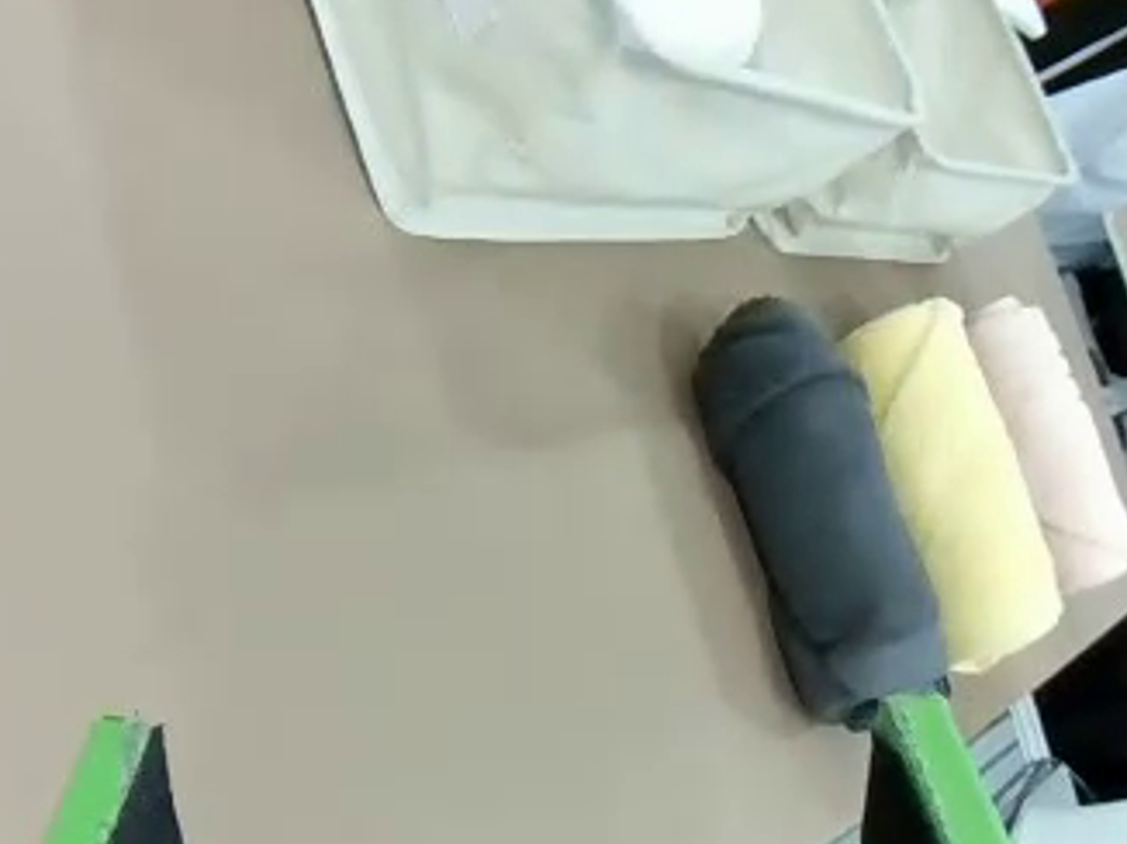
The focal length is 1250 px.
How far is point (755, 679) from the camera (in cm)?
56.9
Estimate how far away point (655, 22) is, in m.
0.59
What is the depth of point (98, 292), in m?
0.40
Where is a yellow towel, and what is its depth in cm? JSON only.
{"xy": [945, 444], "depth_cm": 69.2}
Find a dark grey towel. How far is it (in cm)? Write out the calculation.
Location: (786, 409)
Endpoints: (752, 531), (890, 485)
Span in the image = sqrt((890 - 752)**2 + (531 - 485)**2) = 145 px
True span ~ 6.9 cm
Distance = focal length * true span / span in the image = 1250 * 6.9 / 145 = 59.5 cm
